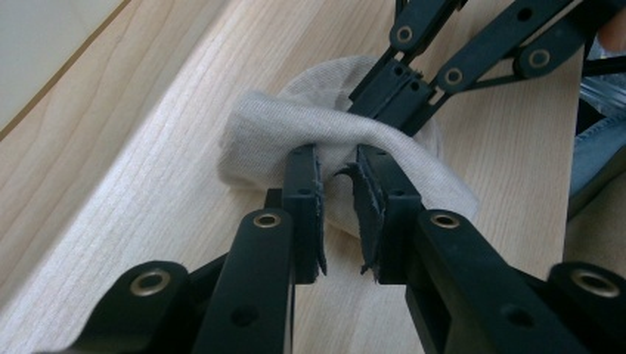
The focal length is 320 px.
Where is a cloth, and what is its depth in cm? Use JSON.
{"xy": [298, 118], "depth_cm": 8.8}
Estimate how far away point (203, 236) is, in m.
0.128
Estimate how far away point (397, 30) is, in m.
0.104
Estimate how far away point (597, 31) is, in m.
0.086
